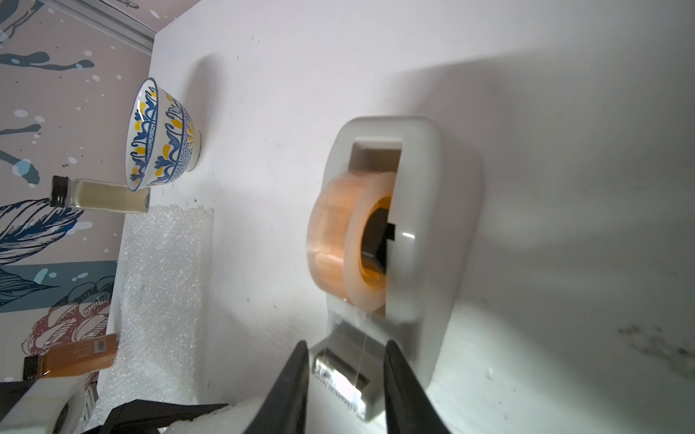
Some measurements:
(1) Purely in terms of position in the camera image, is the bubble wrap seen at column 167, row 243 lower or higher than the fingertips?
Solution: higher
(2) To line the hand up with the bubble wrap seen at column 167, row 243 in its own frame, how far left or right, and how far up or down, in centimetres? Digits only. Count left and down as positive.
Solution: (+24.4, +9.3)
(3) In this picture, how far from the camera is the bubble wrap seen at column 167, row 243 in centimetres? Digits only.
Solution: 33.2
